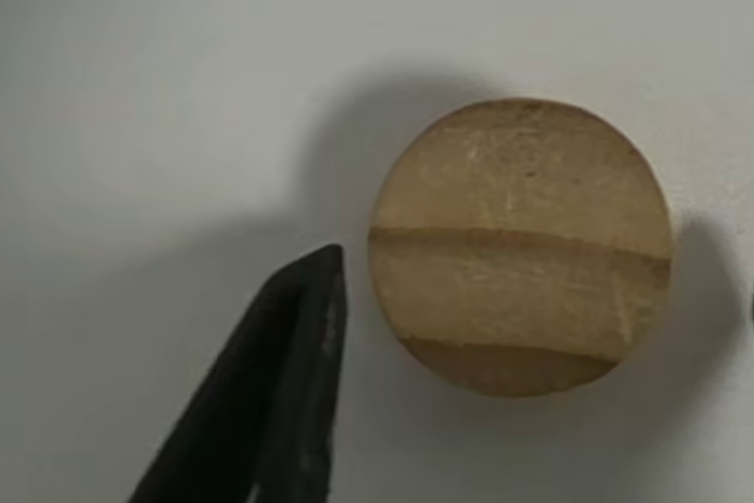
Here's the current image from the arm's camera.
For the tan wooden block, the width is 3.3 centimeters.
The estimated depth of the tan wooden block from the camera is 12.0 centimeters.
